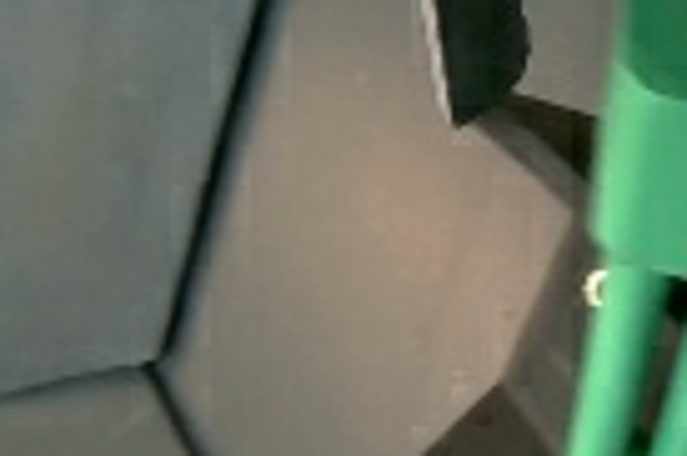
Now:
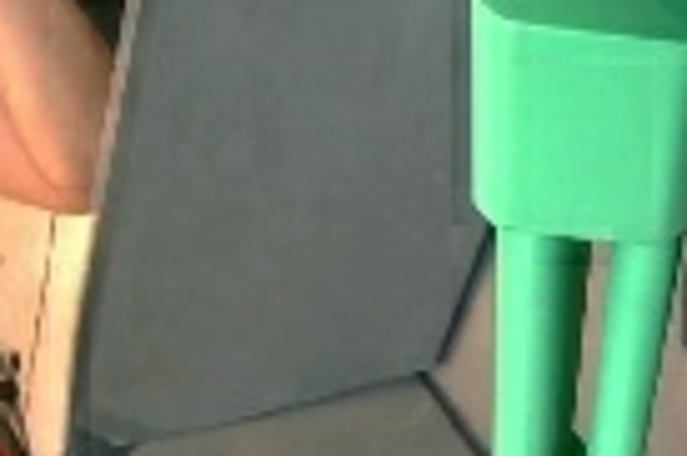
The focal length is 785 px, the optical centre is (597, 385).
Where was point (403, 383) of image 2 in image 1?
[120, 377]
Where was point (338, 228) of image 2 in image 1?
[1, 154]
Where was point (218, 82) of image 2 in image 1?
out of view
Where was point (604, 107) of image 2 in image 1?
moved
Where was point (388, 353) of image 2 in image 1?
[95, 335]
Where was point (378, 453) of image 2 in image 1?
out of view
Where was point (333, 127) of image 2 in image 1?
out of view
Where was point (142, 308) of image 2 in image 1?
out of view
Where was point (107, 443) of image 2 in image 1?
out of view
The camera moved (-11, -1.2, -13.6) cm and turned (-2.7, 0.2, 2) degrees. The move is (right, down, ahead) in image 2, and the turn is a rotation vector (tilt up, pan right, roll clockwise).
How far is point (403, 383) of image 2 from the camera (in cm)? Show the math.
Same point in image 1: (120, 377)
Lens distortion: small
With the camera's turn undone = (120, 377) rotated by (2.7, -0.2, -2) degrees = (115, 357)
Disparity in x = 115 - 403 = -288 px
Pixels from centre = 115 - 597 = -482 px
Depth = (focal length · move right - pixels from centre · move ahead) / disparity = (785 · (-11) - (-482) · (-13.6)) / (-288) = (-8635 - 6555.2) / (-288) = -15190.2 / (-288) = 52.7 cm
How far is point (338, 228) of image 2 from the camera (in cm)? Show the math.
Same point in image 1: (1, 154)
Lens distortion: small, but non-square pixels can throw off triangulation
Estimated depth ≈ 47.4 cm
